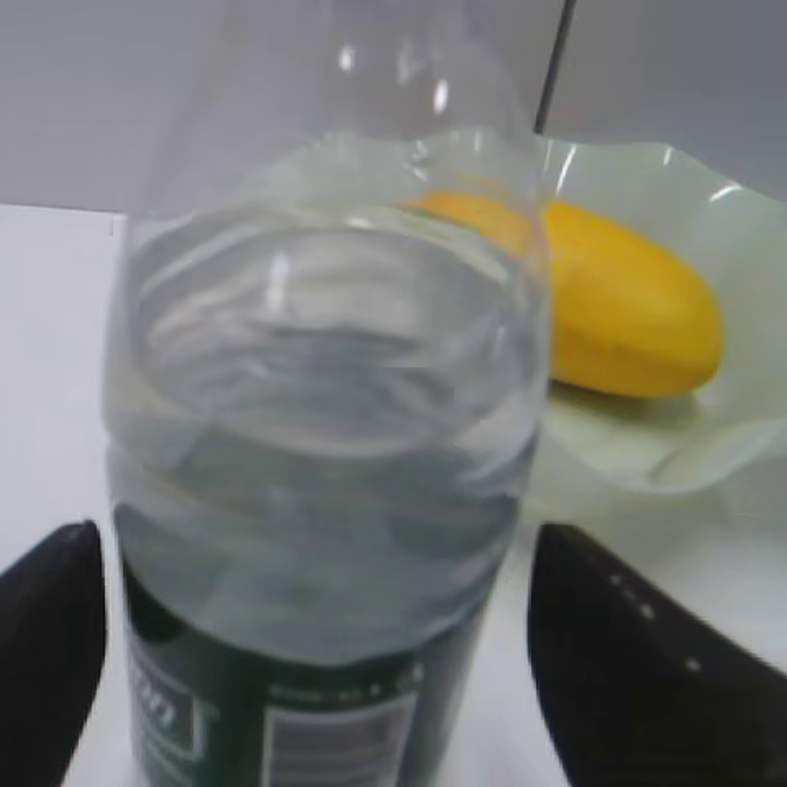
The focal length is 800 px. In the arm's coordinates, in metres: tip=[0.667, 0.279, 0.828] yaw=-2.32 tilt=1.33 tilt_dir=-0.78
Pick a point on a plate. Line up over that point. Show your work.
Plate: pixel (756, 215)
Where the gripper would land: below the image
Error right in the image ≈ 0.168 m
Error up in the image ≈ 0.200 m
Image right, in the arm's axes = (cos(yaw), sin(yaw)) = (cos(-2.32), sin(-2.32)) = (-0.681, -0.732)
Image up, in the arm's axes = (-sin(yaw), cos(yaw)) = (0.732, -0.681)
Move = error right × image right + error up × image up = 0.168 × (-0.681, -0.732) + 0.200 × (0.732, -0.681) = (0.032, -0.259) m
Target = tip + move = (0.667, 0.279) + (0.032, -0.259) = (0.699, 0.020) m
Length of the move = √(0.032² + (-0.259)²) = 0.261 m
Lined up before the move (within 0.02 m)? 0.261 ≥ 0.02, so no
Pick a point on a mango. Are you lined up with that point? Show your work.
Mango: pixel (625, 313)
Where the gripper would land: below the image
Error right in the image ≈ 0.101 m
Error up in the image ≈ 0.138 m
Image right, in the arm's axes = (cos(yaw), sin(yaw)) = (cos(-2.32), sin(-2.32)) = (-0.681, -0.732)
Image up, in the arm's axes = (-sin(yaw), cos(yaw)) = (0.732, -0.681)
Move = error right × image right + error up × image up = 0.101 × (-0.681, -0.732) + 0.138 × (0.732, -0.681) = (0.032, -0.168) m
Target = tip + move = (0.667, 0.279) + (0.032, -0.168) = (0.699, 0.111) m
Length of the move = √(0.032² + (-0.168)²) = 0.171 m
Lined up (within 0.02 m)? 0.171 ≥ 0.02, so no
